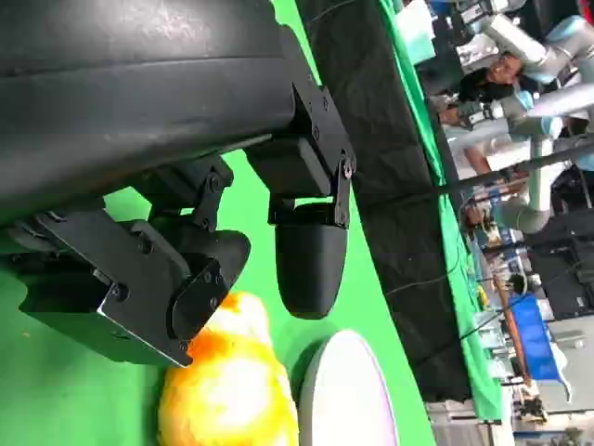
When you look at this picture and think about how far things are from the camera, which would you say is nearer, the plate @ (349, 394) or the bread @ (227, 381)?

the bread

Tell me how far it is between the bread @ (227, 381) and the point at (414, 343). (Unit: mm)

986 mm

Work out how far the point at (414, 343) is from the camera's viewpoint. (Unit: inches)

41.2 in

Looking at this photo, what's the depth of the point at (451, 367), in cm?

101.9 cm

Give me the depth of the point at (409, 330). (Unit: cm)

104.3 cm

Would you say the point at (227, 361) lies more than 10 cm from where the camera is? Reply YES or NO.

YES

